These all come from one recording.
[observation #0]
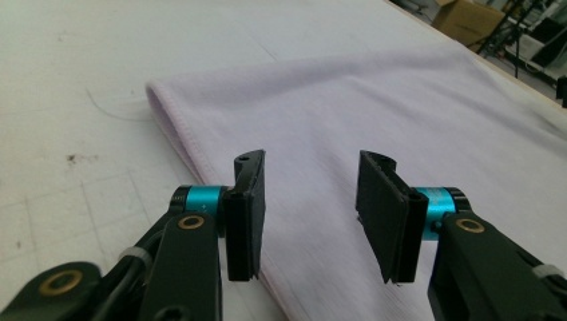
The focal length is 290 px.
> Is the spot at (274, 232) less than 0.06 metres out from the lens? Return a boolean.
false
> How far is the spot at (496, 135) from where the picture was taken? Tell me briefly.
Approximately 0.273 metres.
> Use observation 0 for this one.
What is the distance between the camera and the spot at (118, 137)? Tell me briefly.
About 0.154 metres from the camera.
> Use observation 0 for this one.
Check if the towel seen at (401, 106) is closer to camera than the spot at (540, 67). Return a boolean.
true
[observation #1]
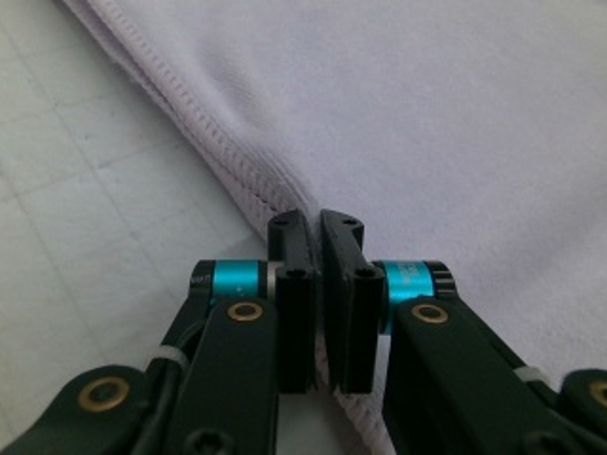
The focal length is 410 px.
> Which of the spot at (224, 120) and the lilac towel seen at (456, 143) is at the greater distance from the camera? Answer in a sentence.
The lilac towel seen at (456, 143) is further.
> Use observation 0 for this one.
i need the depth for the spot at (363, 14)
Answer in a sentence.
That's 0.417 metres.
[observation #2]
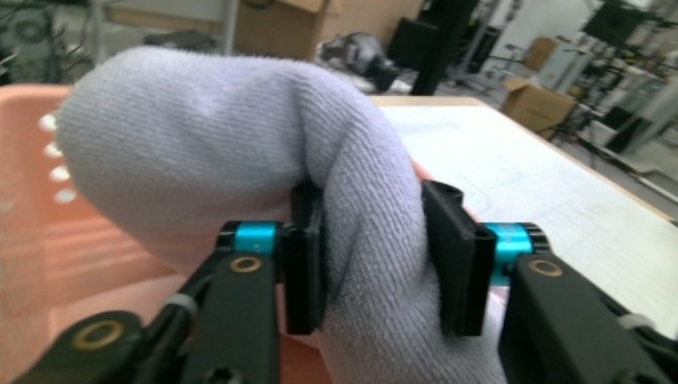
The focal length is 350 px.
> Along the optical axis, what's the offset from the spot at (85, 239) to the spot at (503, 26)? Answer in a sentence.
Depth difference is 3.337 metres.
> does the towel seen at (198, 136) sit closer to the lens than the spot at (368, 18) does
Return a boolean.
true
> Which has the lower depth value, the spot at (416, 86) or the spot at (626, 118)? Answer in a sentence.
The spot at (416, 86) is in front.
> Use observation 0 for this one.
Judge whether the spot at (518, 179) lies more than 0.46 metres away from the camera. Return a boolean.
false
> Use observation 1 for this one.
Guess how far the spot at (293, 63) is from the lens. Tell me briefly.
Estimated at 0.150 metres.
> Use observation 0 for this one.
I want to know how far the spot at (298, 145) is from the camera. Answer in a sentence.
The depth is 0.184 metres.
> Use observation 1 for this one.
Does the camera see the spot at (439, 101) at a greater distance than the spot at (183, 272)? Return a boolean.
true
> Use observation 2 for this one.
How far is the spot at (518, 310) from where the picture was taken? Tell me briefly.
Around 0.069 metres.
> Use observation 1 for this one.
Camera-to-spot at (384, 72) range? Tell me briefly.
Looks like 0.169 metres.
